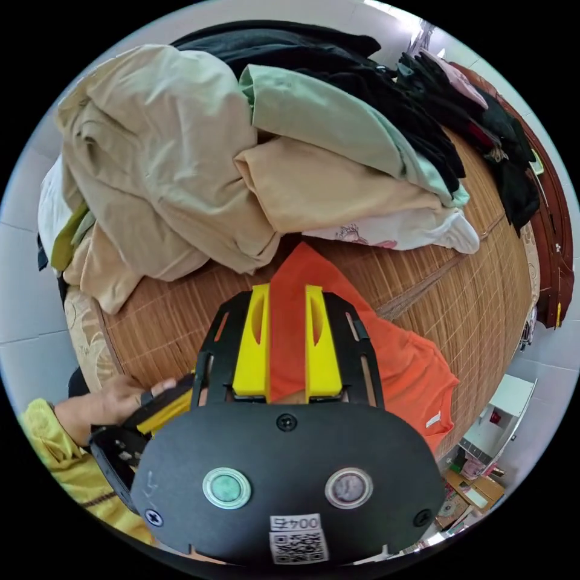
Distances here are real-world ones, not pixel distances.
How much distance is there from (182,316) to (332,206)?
23.5 cm

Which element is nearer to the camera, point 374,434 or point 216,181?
point 374,434

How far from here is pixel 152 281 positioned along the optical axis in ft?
0.689

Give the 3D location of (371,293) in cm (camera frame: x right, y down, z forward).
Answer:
(12.4, -0.1, 23.6)

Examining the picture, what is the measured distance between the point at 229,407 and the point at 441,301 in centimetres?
37.8

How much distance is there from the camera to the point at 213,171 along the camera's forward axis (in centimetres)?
9.1

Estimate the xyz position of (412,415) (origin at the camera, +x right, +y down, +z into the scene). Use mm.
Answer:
(268, 261, 250)

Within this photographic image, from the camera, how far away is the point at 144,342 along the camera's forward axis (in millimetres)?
207

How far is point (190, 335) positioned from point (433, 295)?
41.7 cm

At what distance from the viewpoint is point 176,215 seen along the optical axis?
0.113m

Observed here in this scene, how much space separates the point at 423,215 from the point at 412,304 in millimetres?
144

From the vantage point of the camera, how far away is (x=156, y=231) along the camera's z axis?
0.134m

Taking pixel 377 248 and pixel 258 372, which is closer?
pixel 258 372

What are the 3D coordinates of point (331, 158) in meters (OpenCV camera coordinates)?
(0.040, -0.126, 0.125)

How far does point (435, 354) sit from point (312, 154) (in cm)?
38.1

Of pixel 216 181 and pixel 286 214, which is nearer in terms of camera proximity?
pixel 216 181

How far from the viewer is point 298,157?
0.378ft

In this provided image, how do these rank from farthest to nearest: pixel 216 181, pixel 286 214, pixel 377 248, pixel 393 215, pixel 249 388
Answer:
pixel 377 248
pixel 393 215
pixel 286 214
pixel 216 181
pixel 249 388

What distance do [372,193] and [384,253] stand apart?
0.397ft

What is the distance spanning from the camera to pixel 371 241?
0.648ft

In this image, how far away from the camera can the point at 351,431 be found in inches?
1.62

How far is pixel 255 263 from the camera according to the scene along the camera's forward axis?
0.192 m

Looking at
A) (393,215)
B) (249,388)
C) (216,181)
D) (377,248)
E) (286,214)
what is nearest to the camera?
(249,388)
